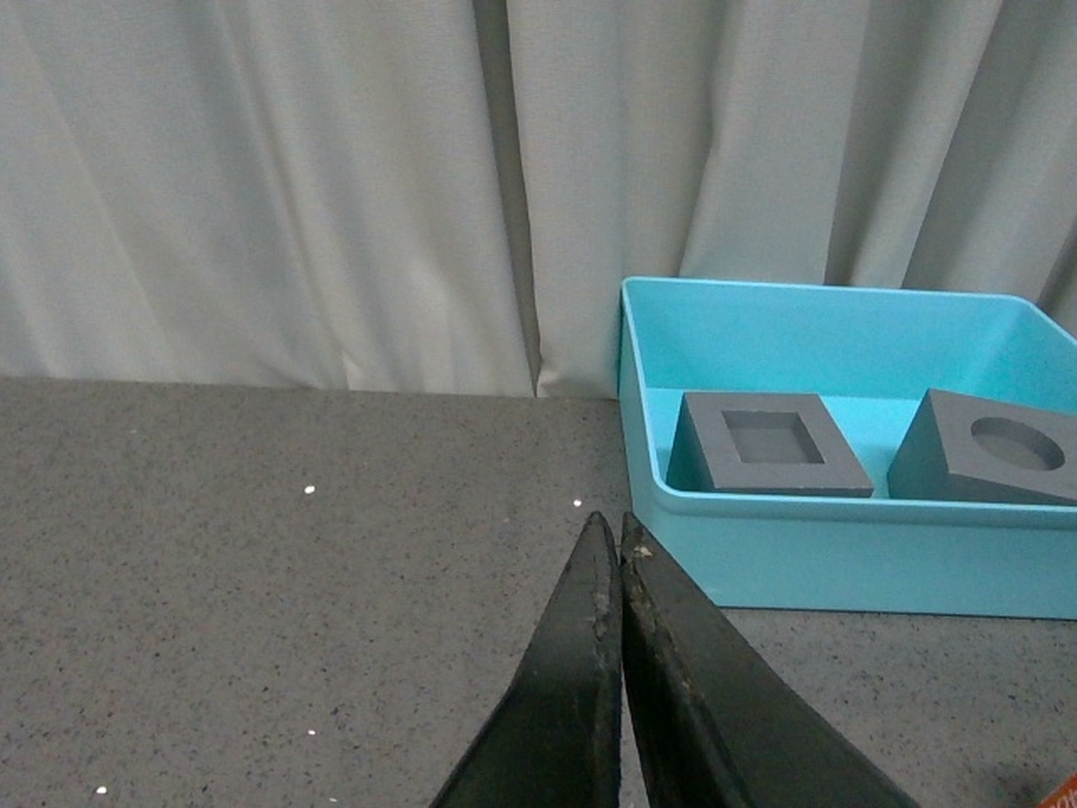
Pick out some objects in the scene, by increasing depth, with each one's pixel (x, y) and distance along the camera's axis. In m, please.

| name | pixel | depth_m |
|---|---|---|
| gray block | [724, 441] | 0.392 |
| gray block | [954, 446] | 0.395 |
| light blue plastic bin | [768, 317] | 0.530 |

